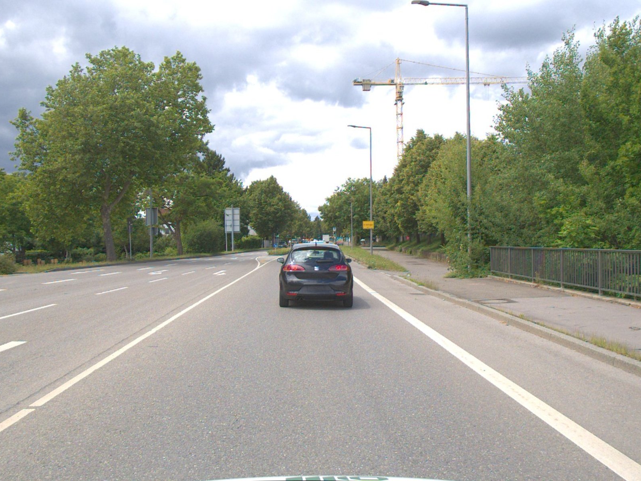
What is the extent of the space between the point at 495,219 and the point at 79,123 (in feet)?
90.7

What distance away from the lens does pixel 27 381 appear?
7.12 meters

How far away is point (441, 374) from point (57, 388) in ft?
13.9

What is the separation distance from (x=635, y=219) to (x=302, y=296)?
9469mm

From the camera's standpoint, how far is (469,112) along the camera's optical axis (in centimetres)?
2562

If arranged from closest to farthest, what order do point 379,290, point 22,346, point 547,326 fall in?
point 22,346 → point 547,326 → point 379,290

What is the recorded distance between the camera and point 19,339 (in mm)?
10014

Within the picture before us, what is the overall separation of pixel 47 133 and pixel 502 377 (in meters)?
38.8

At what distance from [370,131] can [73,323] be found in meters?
43.3

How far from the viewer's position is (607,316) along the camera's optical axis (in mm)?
11685

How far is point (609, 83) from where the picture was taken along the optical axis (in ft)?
58.2

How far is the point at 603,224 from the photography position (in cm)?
1786

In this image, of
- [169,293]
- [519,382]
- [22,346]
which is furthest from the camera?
[169,293]

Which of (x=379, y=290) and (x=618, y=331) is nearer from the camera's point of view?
(x=618, y=331)

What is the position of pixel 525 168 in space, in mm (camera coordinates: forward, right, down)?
(21551, 6767, -2273)

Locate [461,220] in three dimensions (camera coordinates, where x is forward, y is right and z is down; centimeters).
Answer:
(2623, 567, -76)

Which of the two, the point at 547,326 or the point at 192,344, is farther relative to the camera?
the point at 547,326

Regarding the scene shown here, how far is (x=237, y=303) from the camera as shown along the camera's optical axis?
639 inches

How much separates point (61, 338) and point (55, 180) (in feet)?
114

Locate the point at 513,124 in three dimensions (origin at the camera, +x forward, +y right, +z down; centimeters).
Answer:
(2427, 716, -414)

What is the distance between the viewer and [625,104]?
17381 mm

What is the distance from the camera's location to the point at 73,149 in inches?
1576

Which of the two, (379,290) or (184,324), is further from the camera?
(379,290)
